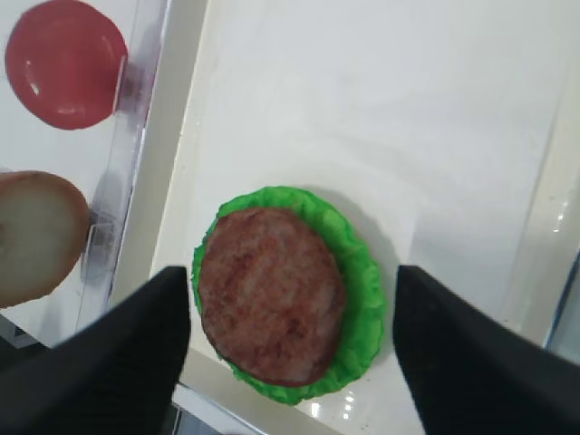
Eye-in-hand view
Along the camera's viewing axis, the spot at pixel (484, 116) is 8.7 in out.
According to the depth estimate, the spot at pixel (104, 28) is 11.5 in from the camera.
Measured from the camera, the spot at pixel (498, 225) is 8.7 in away.
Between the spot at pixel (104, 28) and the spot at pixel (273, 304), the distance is 8.5 in.
